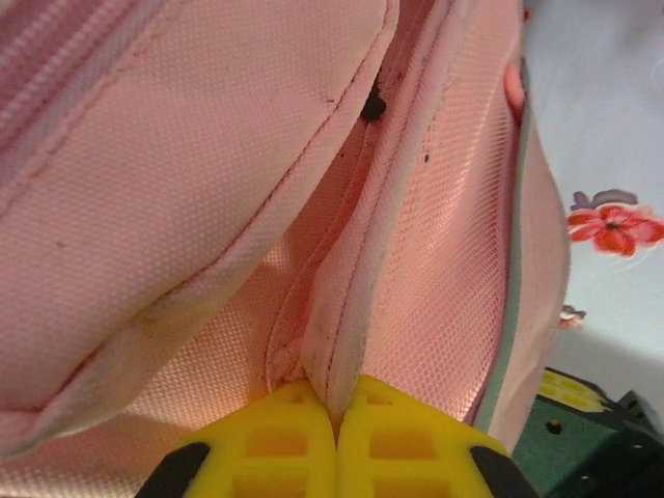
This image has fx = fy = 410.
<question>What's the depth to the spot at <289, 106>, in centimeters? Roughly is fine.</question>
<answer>About 8 cm.</answer>
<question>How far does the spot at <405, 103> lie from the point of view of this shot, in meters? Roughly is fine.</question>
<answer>It's 0.09 m away.</answer>
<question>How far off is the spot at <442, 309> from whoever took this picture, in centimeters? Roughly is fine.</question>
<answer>Depth: 10 cm.</answer>
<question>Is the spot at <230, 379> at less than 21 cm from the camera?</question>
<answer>Yes.</answer>
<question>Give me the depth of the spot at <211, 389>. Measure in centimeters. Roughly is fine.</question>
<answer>Roughly 10 cm.</answer>
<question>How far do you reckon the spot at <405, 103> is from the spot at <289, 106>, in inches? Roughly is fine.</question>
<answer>Roughly 1 in.</answer>
